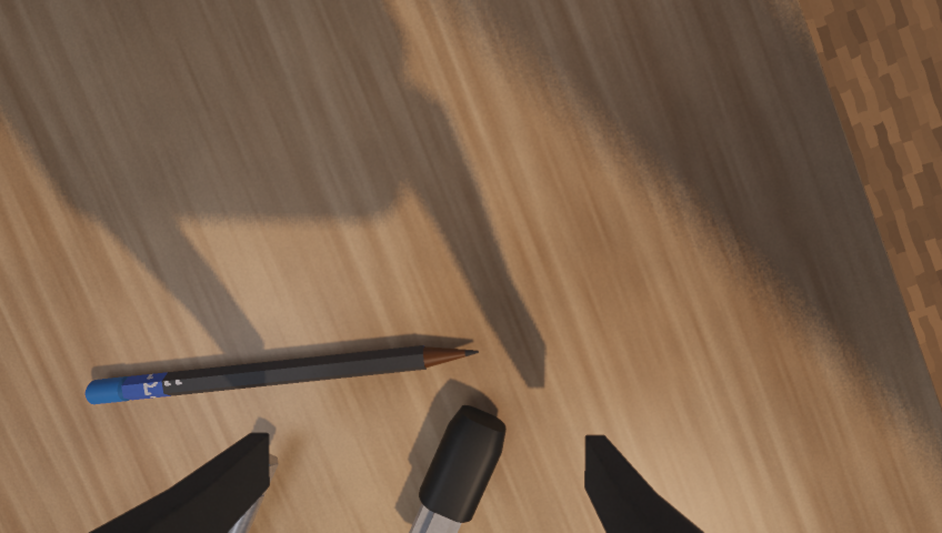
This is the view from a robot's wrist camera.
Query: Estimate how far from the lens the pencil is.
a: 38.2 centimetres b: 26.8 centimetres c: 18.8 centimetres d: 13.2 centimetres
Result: d
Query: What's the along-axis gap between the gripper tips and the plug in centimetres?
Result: 1.3 centimetres
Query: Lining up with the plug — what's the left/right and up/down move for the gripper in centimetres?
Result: 0.7 centimetres right, 0.8 centimetres down
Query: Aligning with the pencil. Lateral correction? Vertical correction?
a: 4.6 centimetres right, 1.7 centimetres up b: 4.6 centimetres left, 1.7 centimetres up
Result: b
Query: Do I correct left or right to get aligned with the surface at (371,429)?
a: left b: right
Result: a
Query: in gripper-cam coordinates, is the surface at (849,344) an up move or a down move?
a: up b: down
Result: a
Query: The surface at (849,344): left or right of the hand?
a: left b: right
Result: b
